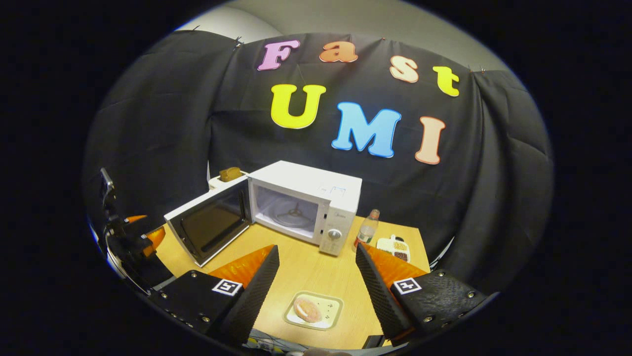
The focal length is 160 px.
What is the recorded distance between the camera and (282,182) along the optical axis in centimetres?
54.6

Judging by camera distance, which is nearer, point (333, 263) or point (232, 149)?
point (333, 263)

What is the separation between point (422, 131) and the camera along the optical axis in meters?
0.702

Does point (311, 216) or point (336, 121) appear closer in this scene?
point (311, 216)

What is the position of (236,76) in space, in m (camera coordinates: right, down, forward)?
(-0.565, -0.836, 0.778)

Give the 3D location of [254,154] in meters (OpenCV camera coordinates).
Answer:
(-0.410, -0.200, 0.977)

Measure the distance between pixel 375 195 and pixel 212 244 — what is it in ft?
2.768

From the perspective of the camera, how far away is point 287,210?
2.224 ft

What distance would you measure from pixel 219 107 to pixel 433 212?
161.8cm

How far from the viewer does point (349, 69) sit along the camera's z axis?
690 millimetres

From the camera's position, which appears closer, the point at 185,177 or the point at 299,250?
the point at 299,250

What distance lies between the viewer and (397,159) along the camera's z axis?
2.578ft

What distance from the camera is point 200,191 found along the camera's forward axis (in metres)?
0.946

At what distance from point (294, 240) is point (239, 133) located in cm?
84.3

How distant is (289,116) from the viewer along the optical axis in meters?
0.851

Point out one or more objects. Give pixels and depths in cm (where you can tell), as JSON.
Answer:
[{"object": "small tray", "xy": [332, 316]}, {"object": "dish", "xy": [393, 248], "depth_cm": 55.0}, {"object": "microwave oven", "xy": [316, 207]}, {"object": "bottle", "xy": [367, 230], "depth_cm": 52.2}, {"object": "door", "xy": [210, 225], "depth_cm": 39.3}, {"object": "glass plate", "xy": [295, 213]}]

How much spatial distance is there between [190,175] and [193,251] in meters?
0.843

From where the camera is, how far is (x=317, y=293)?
35.7 cm
